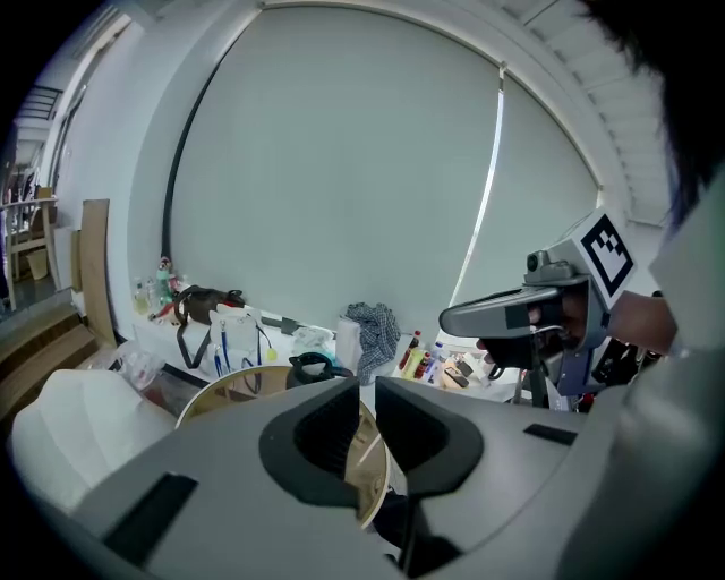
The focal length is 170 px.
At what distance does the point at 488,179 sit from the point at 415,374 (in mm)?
1129

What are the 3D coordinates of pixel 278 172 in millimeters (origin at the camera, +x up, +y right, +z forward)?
(539, -389, 641)

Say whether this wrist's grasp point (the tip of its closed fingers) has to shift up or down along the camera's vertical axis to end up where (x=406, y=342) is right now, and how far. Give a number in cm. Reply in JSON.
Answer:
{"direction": "down", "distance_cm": 19.6}

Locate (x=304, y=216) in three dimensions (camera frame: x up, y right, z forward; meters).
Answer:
(0.332, -0.266, 0.707)

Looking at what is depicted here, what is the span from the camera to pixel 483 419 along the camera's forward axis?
0.049 m

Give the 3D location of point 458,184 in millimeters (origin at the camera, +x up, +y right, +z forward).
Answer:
(525, 463, 696)

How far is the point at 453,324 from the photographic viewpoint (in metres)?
0.143

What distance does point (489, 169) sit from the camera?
0.684 metres

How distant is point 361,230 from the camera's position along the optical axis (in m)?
0.739

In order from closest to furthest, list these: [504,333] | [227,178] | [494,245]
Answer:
[504,333]
[227,178]
[494,245]

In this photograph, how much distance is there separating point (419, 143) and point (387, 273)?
2.130 ft

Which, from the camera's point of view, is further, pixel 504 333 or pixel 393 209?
pixel 393 209

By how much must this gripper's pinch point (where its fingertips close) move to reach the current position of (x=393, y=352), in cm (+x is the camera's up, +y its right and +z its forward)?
(-21.4, 12.1, 59.7)

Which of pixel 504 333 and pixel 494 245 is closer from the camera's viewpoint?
pixel 504 333

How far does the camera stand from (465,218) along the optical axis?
0.746 m

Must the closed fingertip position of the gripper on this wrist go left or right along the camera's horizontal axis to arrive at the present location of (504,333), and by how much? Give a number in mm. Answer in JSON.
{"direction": "right", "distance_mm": 108}

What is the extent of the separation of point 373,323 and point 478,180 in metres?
0.904

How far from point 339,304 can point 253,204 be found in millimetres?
639

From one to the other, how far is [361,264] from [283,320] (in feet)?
1.686

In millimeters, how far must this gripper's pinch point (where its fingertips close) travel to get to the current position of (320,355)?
391

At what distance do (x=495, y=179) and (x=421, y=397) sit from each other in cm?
116.9

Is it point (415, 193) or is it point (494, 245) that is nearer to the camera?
point (415, 193)

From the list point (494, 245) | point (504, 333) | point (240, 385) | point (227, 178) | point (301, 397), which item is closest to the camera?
point (301, 397)

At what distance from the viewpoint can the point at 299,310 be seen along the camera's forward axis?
835 millimetres

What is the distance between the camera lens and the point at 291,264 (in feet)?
2.511

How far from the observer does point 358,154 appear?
0.640m

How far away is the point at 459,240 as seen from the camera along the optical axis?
776 millimetres
